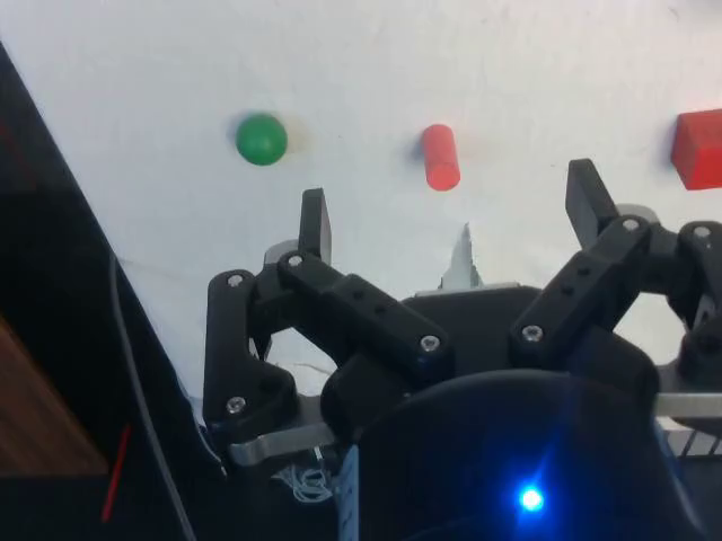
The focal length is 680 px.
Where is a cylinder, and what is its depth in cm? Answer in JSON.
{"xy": [440, 156], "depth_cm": 57.8}
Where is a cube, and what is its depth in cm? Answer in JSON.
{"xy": [700, 149], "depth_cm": 57.0}
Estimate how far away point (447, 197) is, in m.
0.672
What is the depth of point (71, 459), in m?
1.130
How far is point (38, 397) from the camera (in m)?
1.007
